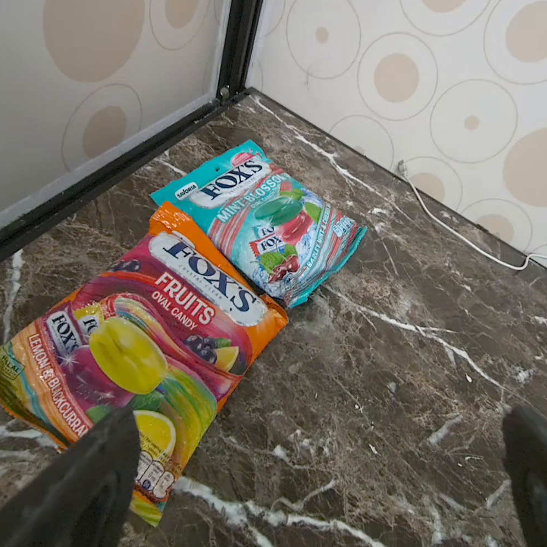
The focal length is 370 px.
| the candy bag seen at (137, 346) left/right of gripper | left |
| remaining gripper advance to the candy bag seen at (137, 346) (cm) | 11 |
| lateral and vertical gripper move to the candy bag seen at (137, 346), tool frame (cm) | left 11 and down 8 |
